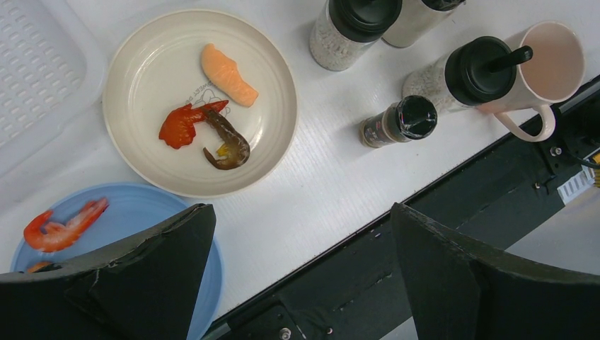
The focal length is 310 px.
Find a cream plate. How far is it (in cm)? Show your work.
Position in the image: (157, 78)
Edge pixels: (115, 145), (284, 61)
Size in the image = sqrt((284 - 115)^2 + (145 - 61)^2) = 189 px
Physical size: about 19.8 cm
Depth = focal length * physical size / size in the image = 310 * 19.8 / 189 = 32.5 cm
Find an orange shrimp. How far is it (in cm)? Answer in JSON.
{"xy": [51, 241], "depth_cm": 29.7}
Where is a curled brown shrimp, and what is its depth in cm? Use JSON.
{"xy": [234, 150], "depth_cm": 34.2}
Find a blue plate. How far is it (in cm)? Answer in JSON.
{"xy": [142, 205], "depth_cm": 32.9}
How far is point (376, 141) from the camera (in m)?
0.345
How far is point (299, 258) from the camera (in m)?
0.368
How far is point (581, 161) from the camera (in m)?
0.433
